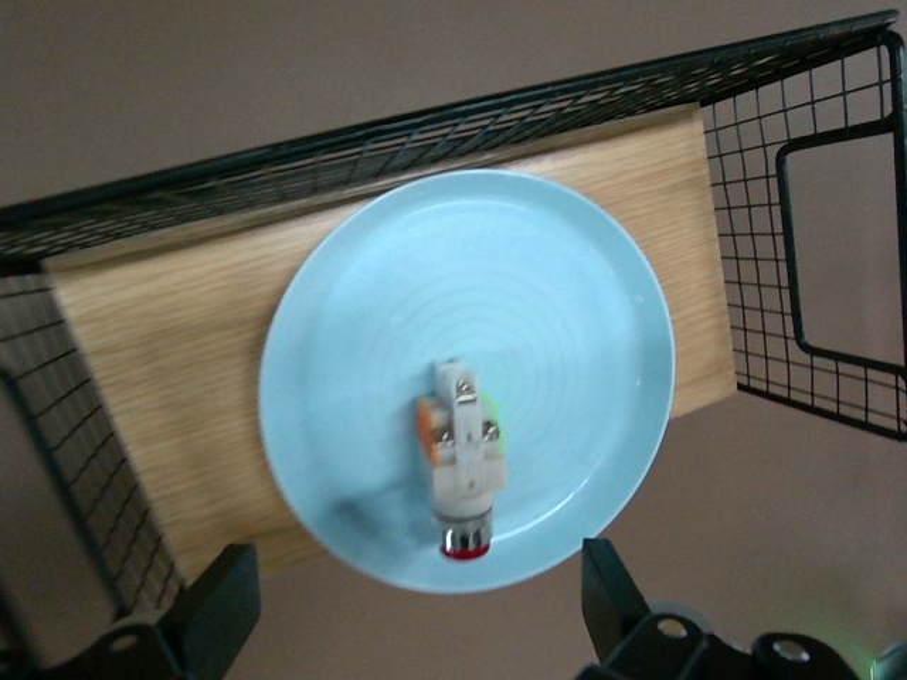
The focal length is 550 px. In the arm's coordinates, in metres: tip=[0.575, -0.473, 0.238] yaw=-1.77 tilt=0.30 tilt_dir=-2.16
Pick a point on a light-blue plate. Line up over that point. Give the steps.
Light-blue plate: at (468, 326)
Where the gripper would land: (380, 448)
Error right in the picture ≈ 0.043 m
Error up in the picture ≈ 0.053 m
Picture right, in the arm's axes = (cos(yaw), sin(yaw)) = (cos(-1.77), sin(-1.77)) = (-0.198, -0.980)
Picture up, in the arm's axes = (-sin(yaw), cos(yaw)) = (0.980, -0.198)
Move = error right * picture right + error up * picture up = 0.043 * (-0.198, -0.980) + 0.053 * (0.980, -0.198) = (0.043, -0.053) m
Target = tip + move = (0.575, -0.473) + (0.043, -0.053) = (0.618, -0.526) m
Length of the move = sqrt(0.043^2 + (-0.053)^2) = 0.068 m
Lined up already (within 0.02 m)? 0.068 >= 0.02, so no
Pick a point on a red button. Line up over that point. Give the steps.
Red button: at (462, 461)
Where the gripper would land: (380, 448)
Error right in the picture ≈ 0.029 m
Error up in the picture ≈ 0.004 m
Picture right, in the arm's axes = (cos(yaw), sin(yaw)) = (cos(-1.77), sin(-1.77)) = (-0.198, -0.980)
Picture up, in the arm's axes = (-sin(yaw), cos(yaw)) = (0.980, -0.198)
Move = error right * picture right + error up * picture up = 0.029 * (-0.198, -0.980) + 0.004 * (0.980, -0.198) = (-0.002, -0.029) m
Target = tip + move = (0.575, -0.473) + (-0.002, -0.029) = (0.573, -0.502) m
Length of the move = sqrt((-0.002)^2 + (-0.029)^2) = 0.029 m
Lined up already (within 0.02 m)? 0.029 >= 0.02, so no
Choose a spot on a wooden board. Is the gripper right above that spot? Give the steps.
Wooden board: at (156, 367)
Where the gripper would land: (380, 448)
Error right in the picture ≈ -0.087 m
Error up in the picture ≈ 0.044 m
Picture right, in the arm's axes = (cos(yaw), sin(yaw)) = (cos(-1.77), sin(-1.77)) = (-0.198, -0.980)
Picture up, in the arm's axes = (-sin(yaw), cos(yaw)) = (0.980, -0.198)
Move = error right * picture right + error up * picture up = -0.087 * (-0.198, -0.980) + 0.044 * (0.980, -0.198) = (0.060, 0.077) m
Target = tip + move = (0.575, -0.473) + (0.060, 0.077) = (0.635, -0.396) m
Length of the move = sqrt(0.060^2 + 0.077^2) = 0.098 m
Lined up (within 0.02 m)? 0.098 >= 0.02, so no
